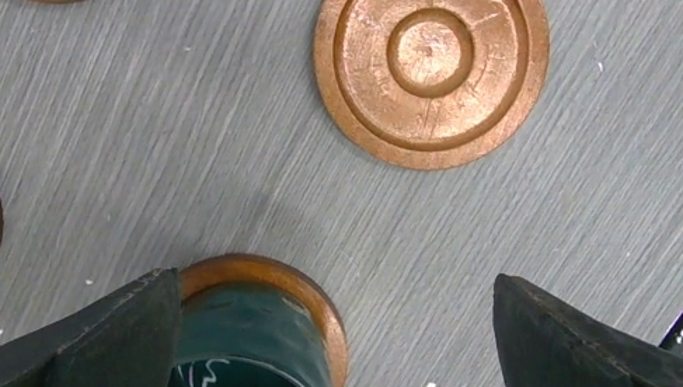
From the viewpoint of this shot, is the spot at pixel x=529, y=233 under 30 in away? Answer: yes
Range to the spot at pixel x=69, y=115? Answer in a sentence. Answer: Seen from the camera, the spot at pixel x=69, y=115 lies at a depth of 11.4 in.
Along the camera's viewing axis, how much farther is the spot at pixel x=492, y=18 than the spot at pixel x=575, y=377? Answer in a sentence. Answer: The distance from the camera to the spot at pixel x=492, y=18 minus the distance to the spot at pixel x=575, y=377 comes out to 7.3 in.
